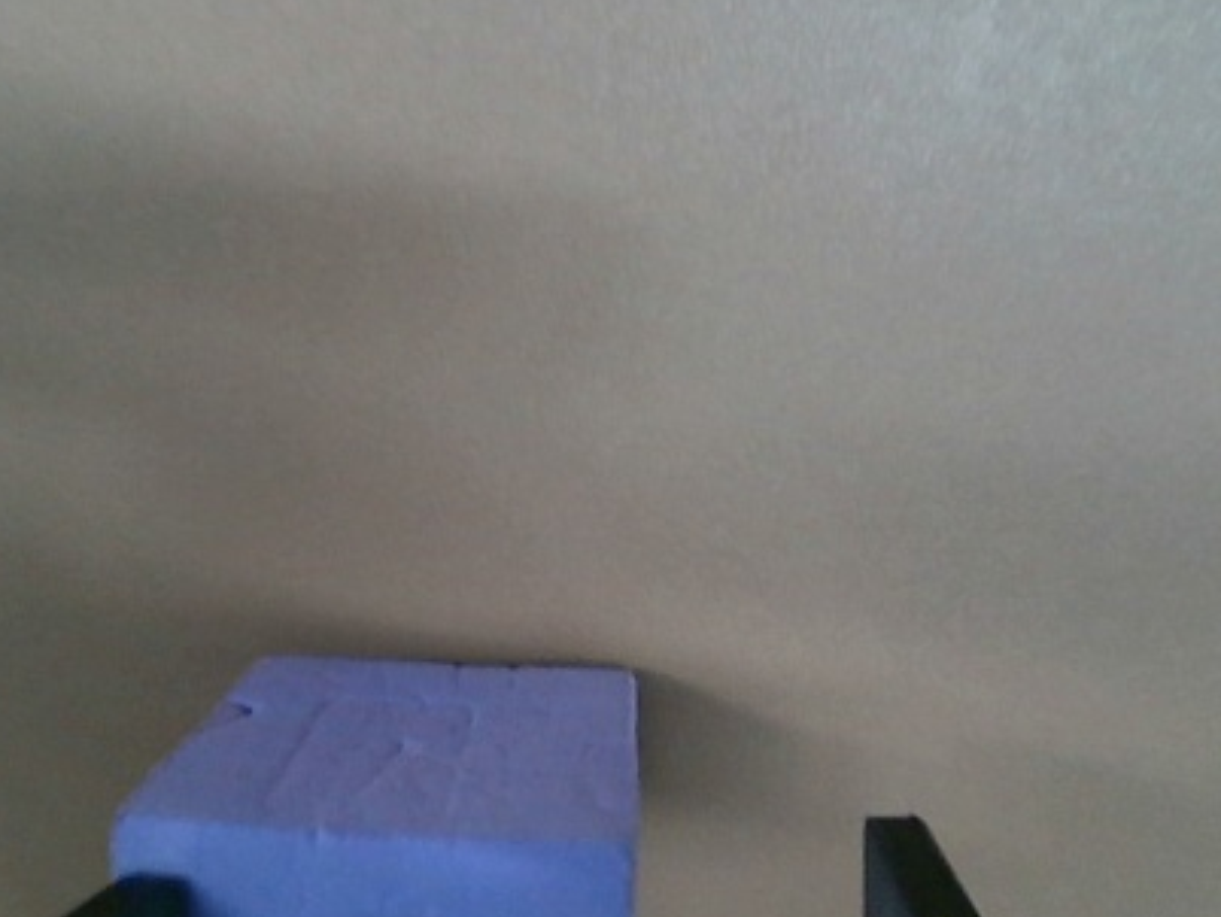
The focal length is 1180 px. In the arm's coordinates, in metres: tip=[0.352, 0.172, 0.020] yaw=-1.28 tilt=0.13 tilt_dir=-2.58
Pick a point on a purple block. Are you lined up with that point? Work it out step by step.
Purple block: pixel (402, 876)
Spot straight below the gripper: (521, 836)
Gap right in the image ≈ -0.013 m
Gap up in the image ≈ 0.013 m (measured parallel to the ground, though from here the point appears below the landing spot)
Image right, in the arm's axes = (cos(yaw), sin(yaw)) = (cos(-1.28), sin(-1.28)) = (0.287, -0.958)
Image up, in the arm's axes = (-sin(yaw), cos(yaw)) = (0.958, 0.287)
Move = gap right × image right + gap up × image up = -0.013 × (0.287, -0.958) + 0.013 × (0.958, 0.287) = (0.009, 0.016) m
Goal = tip + move = (0.352, 0.172) + (0.009, 0.016) = (0.361, 0.188) m
Length of the move = √(0.009² + 0.016²) = 0.018 m
Lined up (within 0.02 m)? 0.018 < 0.02, so yes
